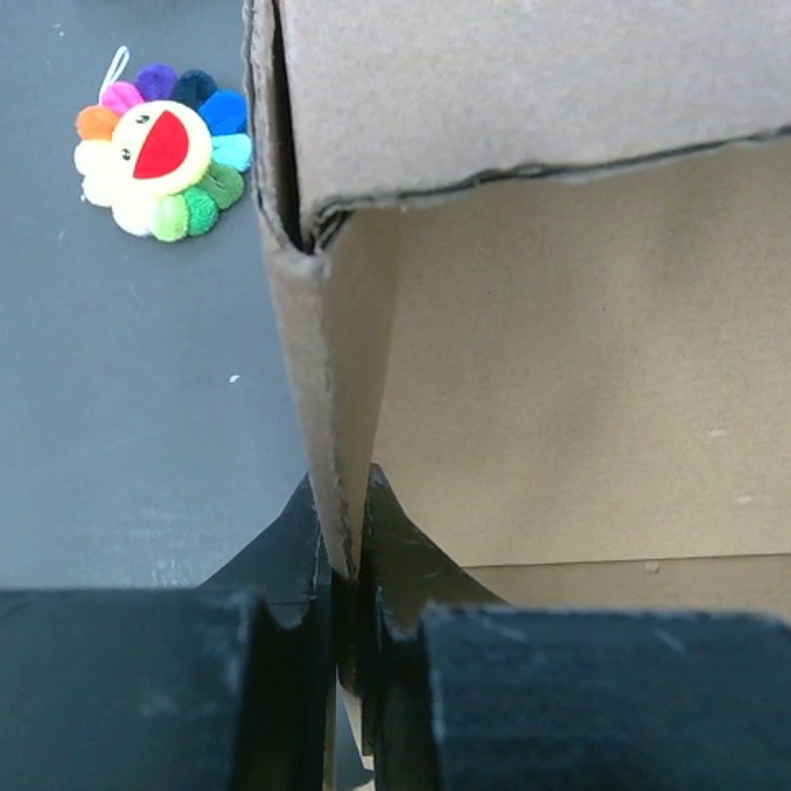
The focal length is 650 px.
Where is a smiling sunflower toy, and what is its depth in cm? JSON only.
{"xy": [162, 157], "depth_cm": 24.9}
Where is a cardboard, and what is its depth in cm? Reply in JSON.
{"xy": [623, 379], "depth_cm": 20.5}
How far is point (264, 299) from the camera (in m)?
0.252
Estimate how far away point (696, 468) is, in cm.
20.5
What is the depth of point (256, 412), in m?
0.244
